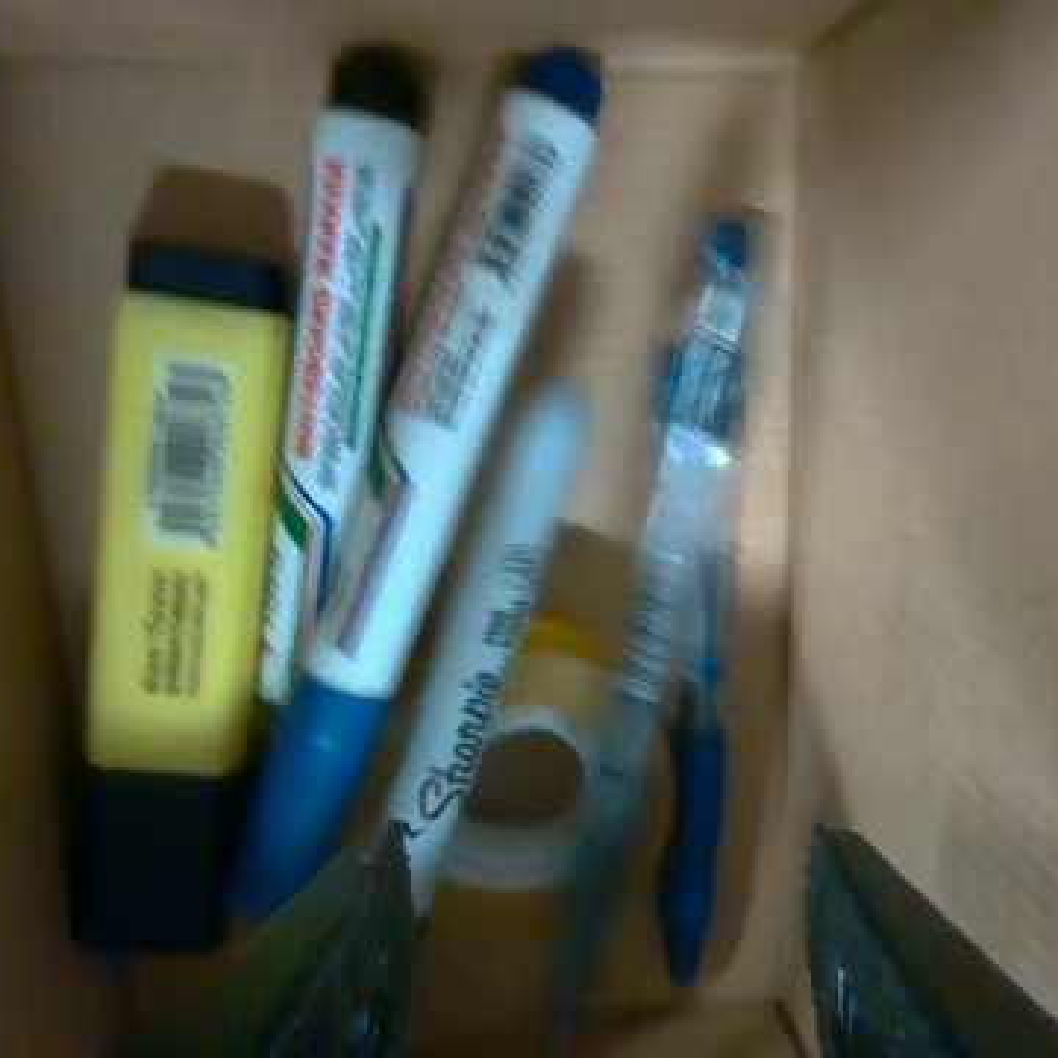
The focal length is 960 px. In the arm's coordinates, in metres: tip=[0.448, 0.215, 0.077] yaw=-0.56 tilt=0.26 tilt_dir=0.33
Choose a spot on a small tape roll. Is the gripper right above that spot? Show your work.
Small tape roll: at (521, 780)
Spot straight below the gripper: (545, 636)
Offset right in the image ≈ -0.004 m
Offset up in the image ≈ -0.029 m
Image right, in the arm's axes = (cos(yaw), sin(yaw)) = (cos(-0.56), sin(-0.56)) = (0.847, -0.531)
Image up, in the arm's axes = (-sin(yaw), cos(yaw)) = (0.531, 0.847)
Move = offset right * image right + offset up * image up = -0.004 * (0.847, -0.531) + (-0.029) * (0.531, 0.847) = (-0.019, -0.022) m
New position = tip + move = (0.448, 0.215) + (-0.019, -0.022) = (0.429, 0.193) m
Distance to move = sqrt((-0.019)^2 + (-0.022)^2) = 0.029 m
Lined up (within 0.02 m)? 0.029 >= 0.02, so no
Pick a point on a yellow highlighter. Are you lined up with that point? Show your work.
Yellow highlighter: at (186, 559)
Spot straight below the gripper: (545, 636)
Offset right in the image ≈ -0.056 m
Offset up in the image ≈ 0.017 m
Image right, in the arm's axes = (cos(yaw), sin(yaw)) = (cos(-0.56), sin(-0.56)) = (0.847, -0.531)
Image up, in the arm's axes = (-sin(yaw), cos(yaw)) = (0.531, 0.847)
Move = offset right * image right + offset up * image up = -0.056 * (0.847, -0.531) + 0.017 * (0.531, 0.847) = (-0.038, 0.044) m
New position = tip + move = (0.448, 0.215) + (-0.038, 0.044) = (0.410, 0.259) m
Distance to move = sqrt((-0.038)^2 + 0.044^2) = 0.058 m
Lined up (within 0.02 m)? 0.058 >= 0.02, so no
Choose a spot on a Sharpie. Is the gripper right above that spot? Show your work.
Sharpie: at (477, 706)
Spot straight below the gripper: (545, 636)
Offset right in the image ≈ -0.012 m
Offset up in the image ≈ -0.007 m
Image right, in the arm's axes = (cos(yaw), sin(yaw)) = (cos(-0.56), sin(-0.56)) = (0.847, -0.531)
Image up, in the arm's axes = (-sin(yaw), cos(yaw)) = (0.531, 0.847)
Move = offset right * image right + offset up * image up = -0.012 * (0.847, -0.531) + (-0.007) * (0.531, 0.847) = (-0.014, 0.000) m
New position = tip + move = (0.448, 0.215) + (-0.014, 0.000) = (0.434, 0.215) m
Distance to move = sqrt((-0.014)^2 + 0.000^2) = 0.014 m
Lined up (within 0.02 m)? 0.014 < 0.02, so yes
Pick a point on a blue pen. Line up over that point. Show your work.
Blue pen: at (686, 586)
Spot straight below the gripper: (545, 636)
Offset right in the image ≈ 0.027 m
Offset up in the image ≈ 0.006 m
Image right, in the arm's axes = (cos(yaw), sin(yaw)) = (cos(-0.56), sin(-0.56)) = (0.847, -0.531)
Image up, in the arm's axes = (-sin(yaw), cos(yaw)) = (0.531, 0.847)
Move = offset right * image right + offset up * image up = 0.027 * (0.847, -0.531) + 0.006 * (0.531, 0.847) = (0.026, -0.009) m
New position = tip + move = (0.448, 0.215) + (0.026, -0.009) = (0.474, 0.206) m
Distance to move = sqrt(0.026^2 + (-0.009)^2) = 0.028 m
Lined up before moving (within 0.02 m)? 0.028 >= 0.02, so no
